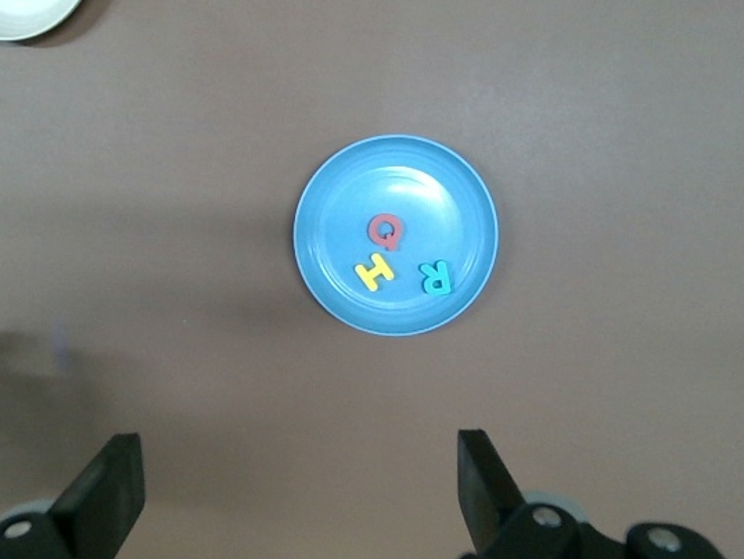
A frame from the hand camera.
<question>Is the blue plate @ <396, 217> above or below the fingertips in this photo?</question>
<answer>above</answer>
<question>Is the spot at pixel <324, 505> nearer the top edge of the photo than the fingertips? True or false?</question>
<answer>false</answer>
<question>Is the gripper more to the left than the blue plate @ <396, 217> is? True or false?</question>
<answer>true</answer>
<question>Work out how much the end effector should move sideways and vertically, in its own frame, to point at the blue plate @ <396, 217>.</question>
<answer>right: 7.4 cm, up: 4.3 cm</answer>
